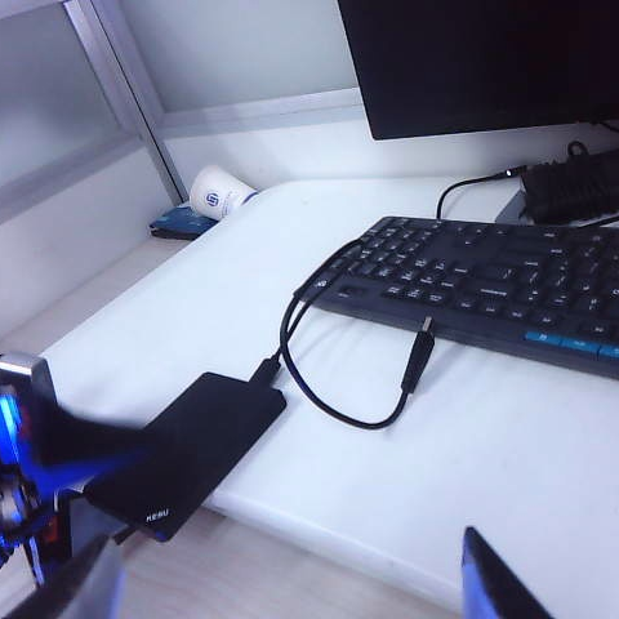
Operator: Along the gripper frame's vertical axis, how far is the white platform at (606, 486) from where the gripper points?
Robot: Down 14.2 cm
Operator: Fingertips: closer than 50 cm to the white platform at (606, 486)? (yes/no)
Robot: Yes
